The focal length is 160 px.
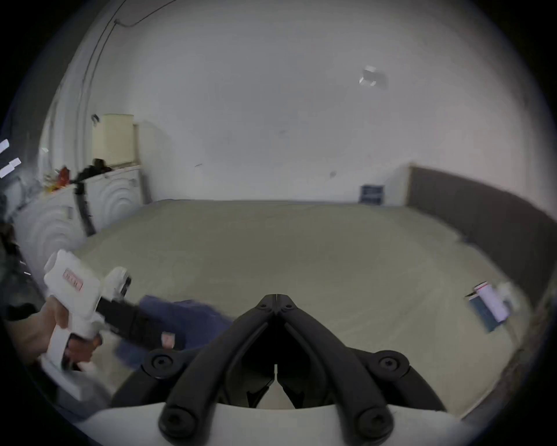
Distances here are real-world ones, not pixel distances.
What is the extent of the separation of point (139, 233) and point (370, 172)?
4.700 feet

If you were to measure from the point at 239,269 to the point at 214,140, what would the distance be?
39.66 inches

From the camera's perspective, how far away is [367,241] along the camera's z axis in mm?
555

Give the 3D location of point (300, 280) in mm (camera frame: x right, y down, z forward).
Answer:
(52, 137, 379)

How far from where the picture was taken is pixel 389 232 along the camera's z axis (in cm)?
62.6

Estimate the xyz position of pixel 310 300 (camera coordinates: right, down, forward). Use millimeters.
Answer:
(67, 161, 316)

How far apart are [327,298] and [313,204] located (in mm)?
804

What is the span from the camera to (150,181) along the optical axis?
1185 mm

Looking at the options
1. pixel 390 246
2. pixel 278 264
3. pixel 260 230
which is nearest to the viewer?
pixel 278 264

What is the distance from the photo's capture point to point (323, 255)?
48.4 cm

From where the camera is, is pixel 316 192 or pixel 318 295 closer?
pixel 318 295

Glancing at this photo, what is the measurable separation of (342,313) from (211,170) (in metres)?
1.182

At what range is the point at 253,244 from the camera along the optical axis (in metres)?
0.554

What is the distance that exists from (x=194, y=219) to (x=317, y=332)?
846mm

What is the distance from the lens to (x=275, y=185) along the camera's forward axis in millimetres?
1115

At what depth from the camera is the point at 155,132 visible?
1.017m

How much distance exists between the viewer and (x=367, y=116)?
2.888 ft

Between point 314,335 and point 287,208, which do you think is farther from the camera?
point 287,208

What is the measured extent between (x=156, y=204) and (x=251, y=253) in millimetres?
1159

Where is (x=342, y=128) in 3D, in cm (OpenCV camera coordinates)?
(43.0, -63.3, 93.5)

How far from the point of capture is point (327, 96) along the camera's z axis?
0.865m

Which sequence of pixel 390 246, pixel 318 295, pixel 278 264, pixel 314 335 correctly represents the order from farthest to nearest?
pixel 390 246, pixel 278 264, pixel 318 295, pixel 314 335
